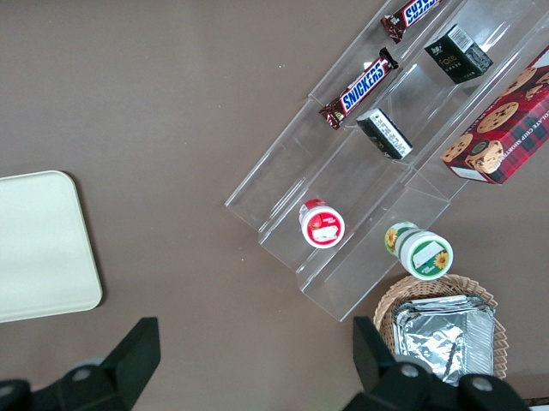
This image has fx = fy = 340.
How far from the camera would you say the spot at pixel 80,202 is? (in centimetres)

about 58.7 centimetres

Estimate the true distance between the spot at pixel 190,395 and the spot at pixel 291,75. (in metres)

about 0.619 metres

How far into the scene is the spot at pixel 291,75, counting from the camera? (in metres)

about 0.563 metres

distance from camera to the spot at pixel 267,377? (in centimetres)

about 65.9 centimetres

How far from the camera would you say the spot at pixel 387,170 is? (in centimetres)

about 59.0 centimetres

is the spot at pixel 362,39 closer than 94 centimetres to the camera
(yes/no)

yes

